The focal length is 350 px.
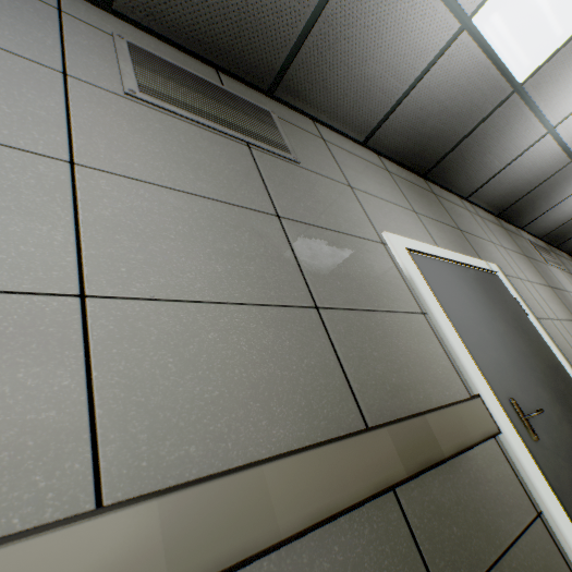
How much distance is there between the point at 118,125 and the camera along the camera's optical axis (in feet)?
4.29

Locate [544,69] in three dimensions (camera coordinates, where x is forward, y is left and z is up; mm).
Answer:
(3016, -2123, 1777)

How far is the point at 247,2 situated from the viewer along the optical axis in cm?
193

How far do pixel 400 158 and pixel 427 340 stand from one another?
219cm

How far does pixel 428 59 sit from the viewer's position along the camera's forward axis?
2.58 meters

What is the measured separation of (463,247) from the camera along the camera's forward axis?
312cm

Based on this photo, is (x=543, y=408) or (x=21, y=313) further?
(x=543, y=408)

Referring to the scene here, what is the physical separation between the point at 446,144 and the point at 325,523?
138 inches

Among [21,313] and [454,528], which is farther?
[454,528]

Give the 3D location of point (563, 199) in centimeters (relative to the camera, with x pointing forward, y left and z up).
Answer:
(527, -406, 124)

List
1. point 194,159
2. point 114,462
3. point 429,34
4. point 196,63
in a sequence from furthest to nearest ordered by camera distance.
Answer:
point 429,34 → point 196,63 → point 194,159 → point 114,462

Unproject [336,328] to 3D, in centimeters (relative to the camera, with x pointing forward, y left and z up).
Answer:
(136, -19, -17)

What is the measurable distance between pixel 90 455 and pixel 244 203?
3.62ft

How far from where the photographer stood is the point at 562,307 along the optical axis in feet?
13.6

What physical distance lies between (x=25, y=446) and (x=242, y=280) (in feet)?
2.45

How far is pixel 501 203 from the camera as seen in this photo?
15.5 feet

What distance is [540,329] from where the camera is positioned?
2.97 meters

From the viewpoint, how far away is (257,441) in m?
0.89

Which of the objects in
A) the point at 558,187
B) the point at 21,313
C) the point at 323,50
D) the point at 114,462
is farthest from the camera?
the point at 558,187

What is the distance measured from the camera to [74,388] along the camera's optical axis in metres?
0.71

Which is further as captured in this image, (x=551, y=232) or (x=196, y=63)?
(x=551, y=232)

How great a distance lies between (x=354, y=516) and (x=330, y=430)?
23 cm

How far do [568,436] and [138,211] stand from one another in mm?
2572
